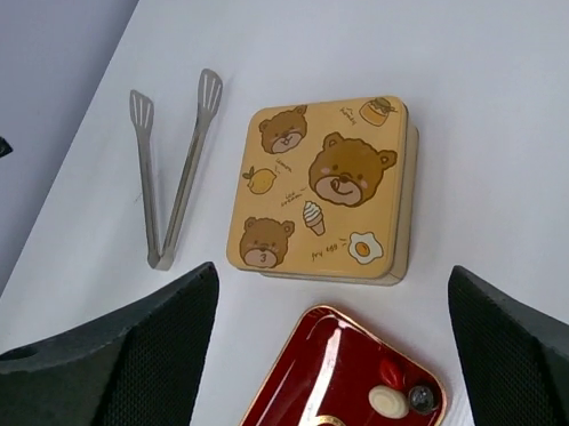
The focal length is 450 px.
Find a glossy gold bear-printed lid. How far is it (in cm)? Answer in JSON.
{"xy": [319, 191], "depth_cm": 44.3}
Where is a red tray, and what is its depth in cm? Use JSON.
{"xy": [313, 393], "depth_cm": 45.2}
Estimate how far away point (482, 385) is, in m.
0.12
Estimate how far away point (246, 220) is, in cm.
46.9
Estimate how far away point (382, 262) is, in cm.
39.9
